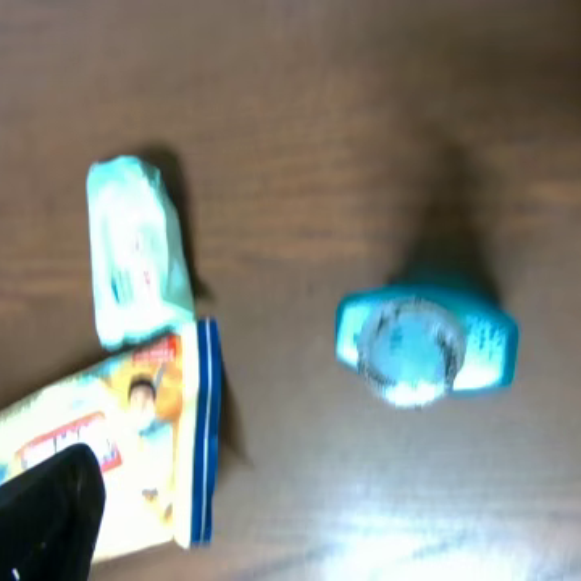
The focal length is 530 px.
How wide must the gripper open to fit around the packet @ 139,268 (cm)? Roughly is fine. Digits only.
6
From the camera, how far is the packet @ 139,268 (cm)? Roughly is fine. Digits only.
33
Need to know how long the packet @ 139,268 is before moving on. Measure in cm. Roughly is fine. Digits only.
12
